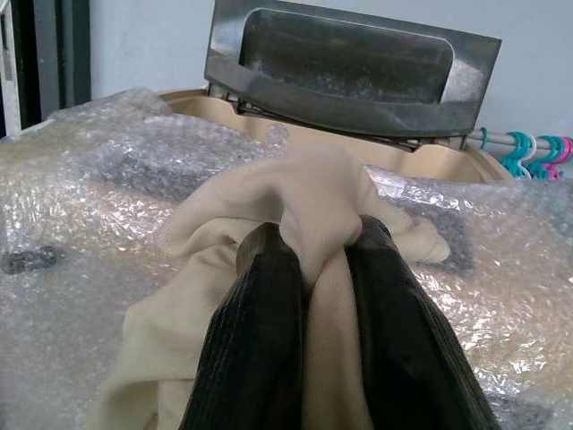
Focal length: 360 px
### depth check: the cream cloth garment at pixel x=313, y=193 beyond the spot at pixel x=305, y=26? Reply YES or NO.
NO

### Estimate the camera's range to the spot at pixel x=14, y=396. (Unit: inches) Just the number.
11.5

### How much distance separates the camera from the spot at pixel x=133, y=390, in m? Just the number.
0.102

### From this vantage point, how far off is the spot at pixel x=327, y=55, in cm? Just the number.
53.5

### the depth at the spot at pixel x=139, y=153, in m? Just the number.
0.283

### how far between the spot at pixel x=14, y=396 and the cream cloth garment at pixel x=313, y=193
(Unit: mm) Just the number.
342

